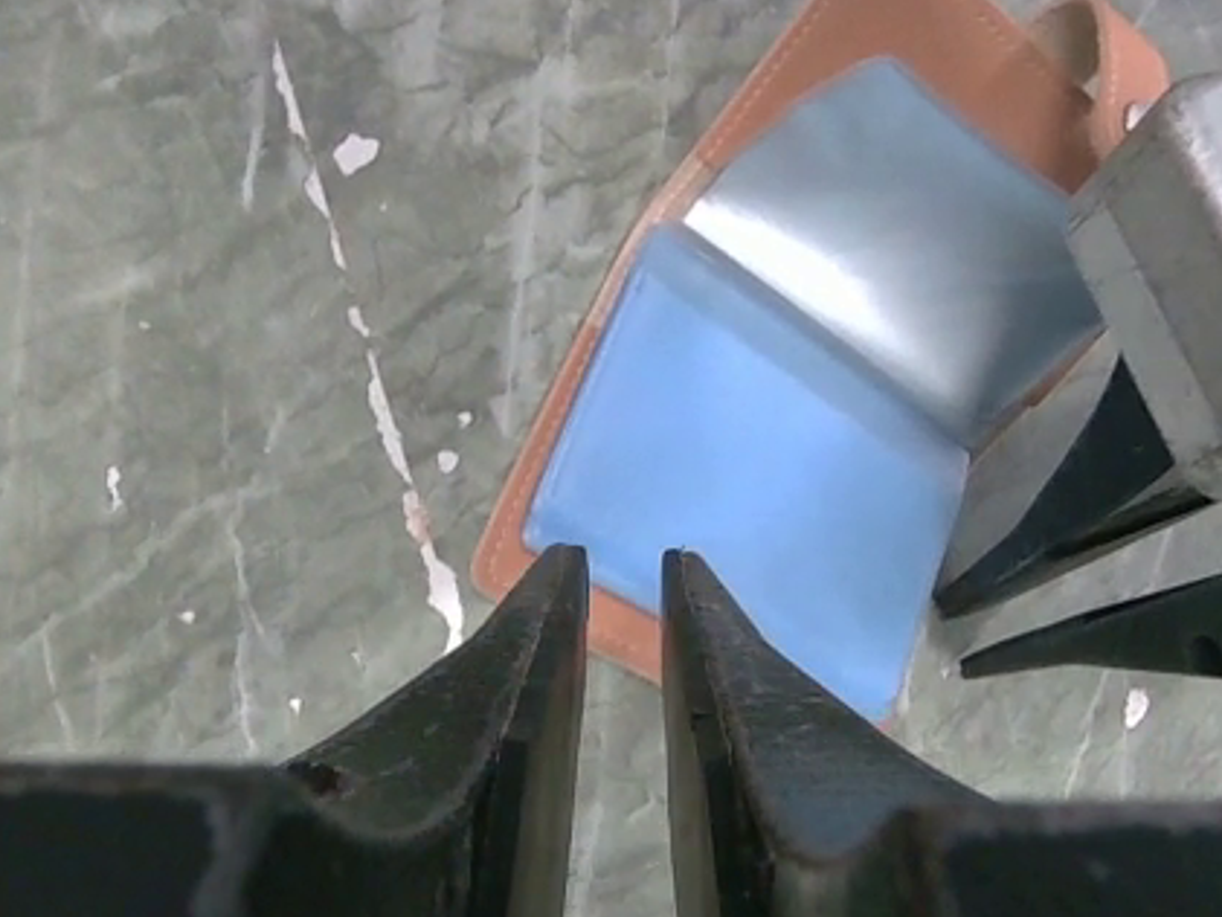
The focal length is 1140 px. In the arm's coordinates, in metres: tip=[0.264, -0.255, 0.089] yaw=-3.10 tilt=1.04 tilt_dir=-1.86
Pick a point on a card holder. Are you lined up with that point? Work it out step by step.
Card holder: pixel (863, 10)
Spot straight below the gripper: (451, 564)
Gap right in the picture ≈ 0.066 m
Gap up in the picture ≈ 0.106 m
Picture right, in the arm's axes = (cos(yaw), sin(yaw)) = (cos(-3.10), sin(-3.10)) = (-0.999, -0.042)
Picture up, in the arm's axes = (-sin(yaw), cos(yaw)) = (0.042, -0.999)
Move = gap right * picture right + gap up * picture up = 0.066 * (-0.999, -0.042) + 0.106 * (0.042, -0.999) = (-0.061, -0.109) m
Goal = tip + move = (0.264, -0.255) + (-0.061, -0.109) = (0.203, -0.364) m
Length of the move = sqrt((-0.061)^2 + (-0.109)^2) = 0.125 m
Lined up (within 0.02 m)? 0.125 >= 0.02, so no
